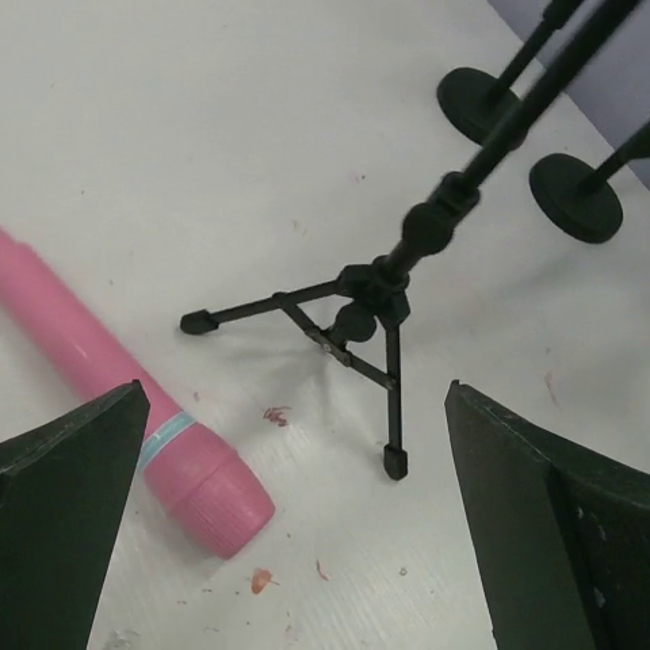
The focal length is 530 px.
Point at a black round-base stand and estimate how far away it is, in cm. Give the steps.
Position in the image: (589, 217)
Edges: (538, 161), (613, 236)
Apparent size = √((613 - 538)² + (236 - 161)²) = 106 px
Physical size ≈ 10.8 cm
Depth = focal length × physical size / apparent size = 530 × 10.8 / 106 = 54.0 cm
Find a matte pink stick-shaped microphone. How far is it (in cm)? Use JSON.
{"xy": [198, 477], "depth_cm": 25.1}
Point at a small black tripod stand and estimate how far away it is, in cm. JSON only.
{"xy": [375, 285], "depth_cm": 27.0}
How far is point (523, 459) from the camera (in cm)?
9.5
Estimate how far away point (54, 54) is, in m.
0.40
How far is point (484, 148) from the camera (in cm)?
20.1
